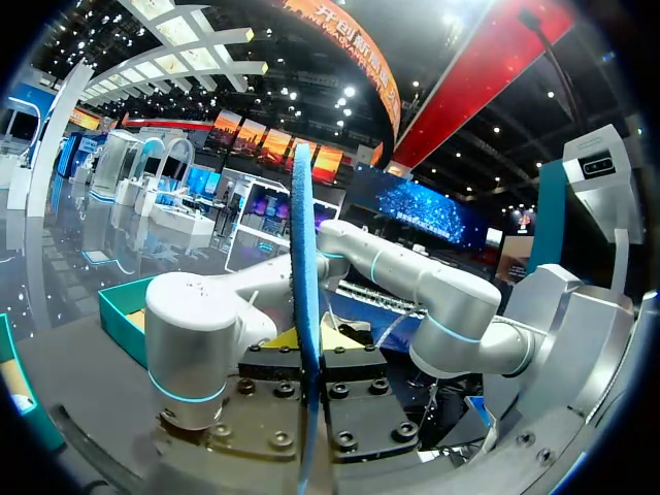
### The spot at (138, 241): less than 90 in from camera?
No

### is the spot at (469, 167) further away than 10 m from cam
No

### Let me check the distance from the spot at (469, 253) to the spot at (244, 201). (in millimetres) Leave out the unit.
5888

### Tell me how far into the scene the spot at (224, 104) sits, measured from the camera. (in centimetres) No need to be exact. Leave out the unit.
595

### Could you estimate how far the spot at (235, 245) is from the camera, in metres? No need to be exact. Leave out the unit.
5.32

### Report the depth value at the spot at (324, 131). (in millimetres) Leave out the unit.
6518

